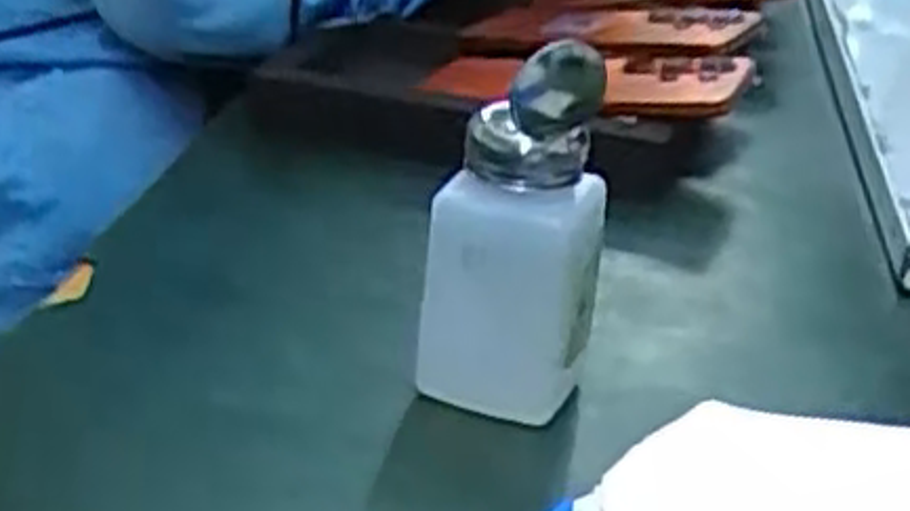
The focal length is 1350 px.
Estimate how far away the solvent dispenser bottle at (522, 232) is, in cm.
45.4
